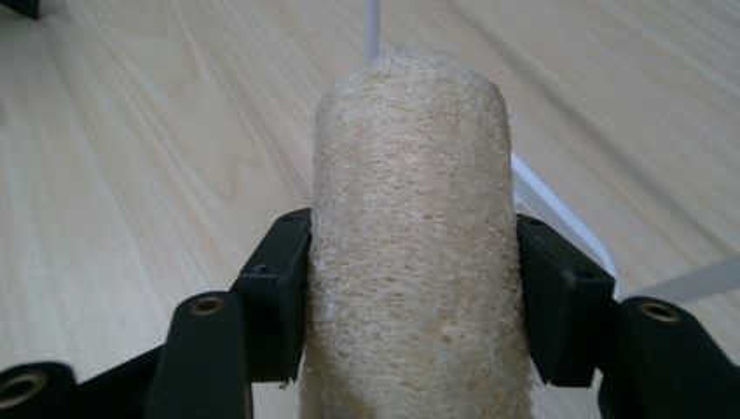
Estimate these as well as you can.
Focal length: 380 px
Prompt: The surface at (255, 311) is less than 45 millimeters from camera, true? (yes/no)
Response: no

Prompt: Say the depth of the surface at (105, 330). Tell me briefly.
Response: Estimated at 164 millimeters.

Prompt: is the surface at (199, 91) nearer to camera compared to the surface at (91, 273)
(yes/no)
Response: no

